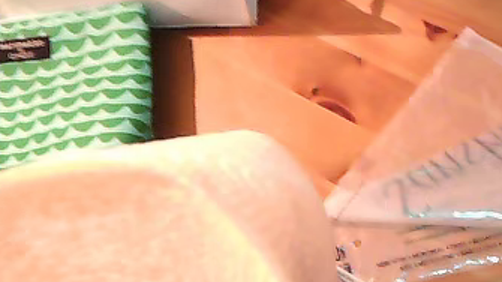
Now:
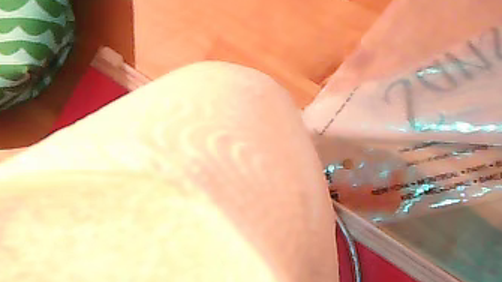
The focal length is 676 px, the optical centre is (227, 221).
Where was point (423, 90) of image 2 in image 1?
[413, 187]
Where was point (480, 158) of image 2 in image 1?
[460, 237]
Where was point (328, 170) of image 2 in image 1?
[342, 248]
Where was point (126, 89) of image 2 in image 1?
hidden
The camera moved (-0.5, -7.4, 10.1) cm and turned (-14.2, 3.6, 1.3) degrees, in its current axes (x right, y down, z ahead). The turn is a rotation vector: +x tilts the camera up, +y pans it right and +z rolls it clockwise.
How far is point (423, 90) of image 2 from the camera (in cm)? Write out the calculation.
In image 1: (413, 187)
Lens distortion: small
With the camera's turn undone = (413, 187) rotated by (14.2, -3.6, -1.3) degrees = (372, 11)
Disparity in y = 11 - 90 = -79 px
Pixels from centre = 11 - 221 = -210 px
Depth = (focal length * move down - pixels from centre * move ahead) / disparity = (676 * (-7.4) - (-210) * 10.1) / (-79) = (-5002.4 - (-2121)) / (-79) = -2881.4 / (-79) = 36.5 cm
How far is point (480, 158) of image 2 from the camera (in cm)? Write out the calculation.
In image 1: (460, 237)
Lens distortion: small
With the camera's turn undone = (460, 237) rotated by (14.2, -3.6, -1.3) degrees = (417, 63)
Disparity in y = 63 - 158 = -95 px
Pixels from centre = 63 - 221 = -158 px
Depth = (focal length * move down - pixels from centre * move ahead) / disparity = (676 * (-7.4) - (-158) * 10.1) / (-95) = (-5002.4 - (-1595.8)) / (-95) = -3406.6 / (-95) = 35.9 cm
